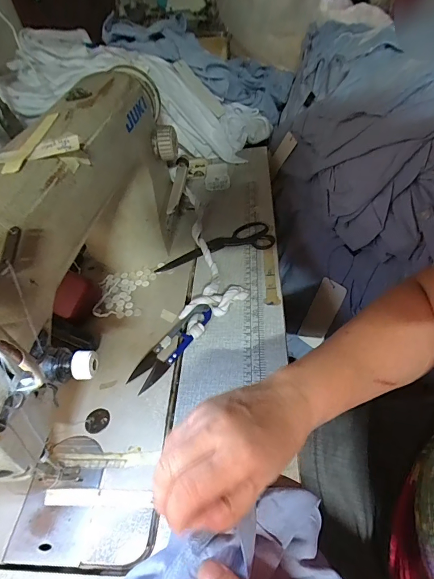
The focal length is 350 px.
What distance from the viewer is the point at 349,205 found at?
0.549 metres

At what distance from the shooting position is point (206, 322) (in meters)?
0.411

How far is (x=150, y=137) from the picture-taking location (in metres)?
0.456

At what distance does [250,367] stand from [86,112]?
29.7 centimetres

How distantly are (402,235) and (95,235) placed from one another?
435 millimetres

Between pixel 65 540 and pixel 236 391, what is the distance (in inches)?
7.17

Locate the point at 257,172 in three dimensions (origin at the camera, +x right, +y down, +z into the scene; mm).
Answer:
(73, -214, 648)

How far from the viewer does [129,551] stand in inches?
10.60

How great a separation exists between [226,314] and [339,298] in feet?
0.804

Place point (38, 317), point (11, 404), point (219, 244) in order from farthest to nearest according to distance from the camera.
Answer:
1. point (219, 244)
2. point (38, 317)
3. point (11, 404)

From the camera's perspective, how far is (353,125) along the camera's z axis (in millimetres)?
550

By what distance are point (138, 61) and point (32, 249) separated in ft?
1.687

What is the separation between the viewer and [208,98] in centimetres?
69.0

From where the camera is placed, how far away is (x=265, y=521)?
0.251m

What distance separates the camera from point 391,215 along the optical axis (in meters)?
0.524

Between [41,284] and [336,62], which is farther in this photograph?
[336,62]

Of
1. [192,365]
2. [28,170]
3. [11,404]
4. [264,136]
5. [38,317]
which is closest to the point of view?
[11,404]

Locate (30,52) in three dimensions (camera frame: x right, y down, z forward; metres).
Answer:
(-0.335, -0.426, 0.636)

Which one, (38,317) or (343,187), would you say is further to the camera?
(343,187)

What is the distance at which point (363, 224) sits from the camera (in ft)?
1.788

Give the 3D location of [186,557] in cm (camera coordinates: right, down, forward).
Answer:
(-1.8, 15.7, 20.7)

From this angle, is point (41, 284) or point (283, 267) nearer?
point (41, 284)

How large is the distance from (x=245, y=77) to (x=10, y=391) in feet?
2.551
